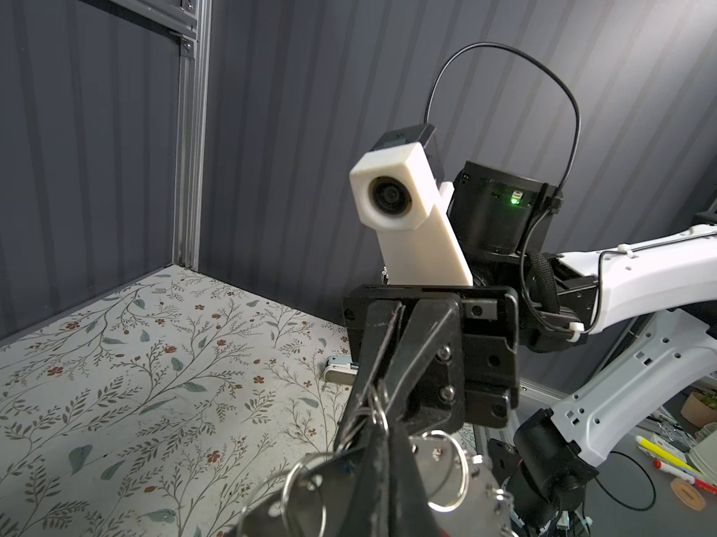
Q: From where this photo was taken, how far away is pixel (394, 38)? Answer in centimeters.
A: 53.1 cm
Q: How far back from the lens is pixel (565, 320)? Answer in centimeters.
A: 22.9 cm
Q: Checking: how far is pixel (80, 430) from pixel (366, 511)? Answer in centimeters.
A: 48.3 cm
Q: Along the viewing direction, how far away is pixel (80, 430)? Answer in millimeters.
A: 391 mm
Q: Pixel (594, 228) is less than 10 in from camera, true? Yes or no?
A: no
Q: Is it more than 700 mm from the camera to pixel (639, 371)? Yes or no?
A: no
